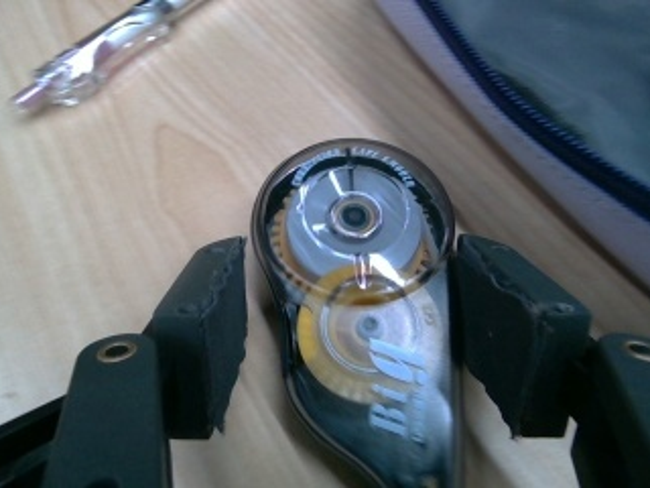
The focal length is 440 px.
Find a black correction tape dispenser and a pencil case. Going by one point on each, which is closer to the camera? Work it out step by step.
Black correction tape dispenser: pixel (352, 218), depth ≈ 9.5 cm
Pencil case: pixel (549, 66), depth ≈ 13.3 cm
Comparison: 9.5 < 13.3
Closer to the camera: black correction tape dispenser
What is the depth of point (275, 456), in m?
0.094
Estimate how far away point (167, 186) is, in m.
0.130
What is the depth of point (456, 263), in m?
0.091
